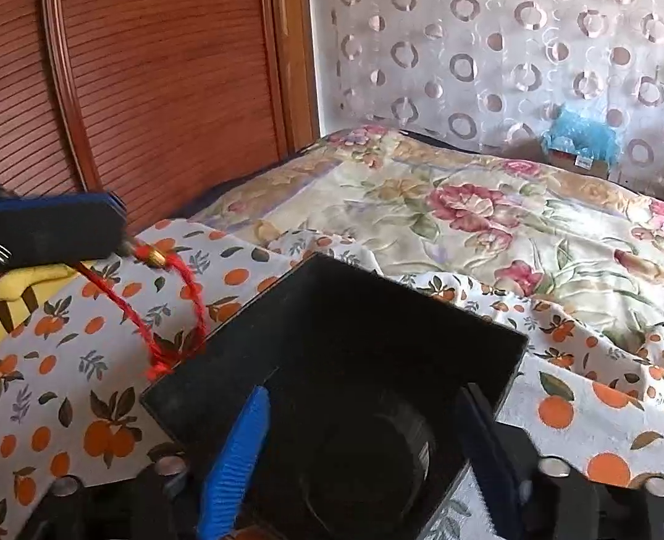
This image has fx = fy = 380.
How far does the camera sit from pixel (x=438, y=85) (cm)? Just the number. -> 175.5
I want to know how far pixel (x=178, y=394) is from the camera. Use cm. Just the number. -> 16.2
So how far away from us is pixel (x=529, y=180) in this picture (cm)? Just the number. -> 103.7
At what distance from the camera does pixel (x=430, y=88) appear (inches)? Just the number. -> 70.6
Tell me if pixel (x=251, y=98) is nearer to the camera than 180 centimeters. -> Yes
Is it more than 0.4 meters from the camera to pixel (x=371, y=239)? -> Yes
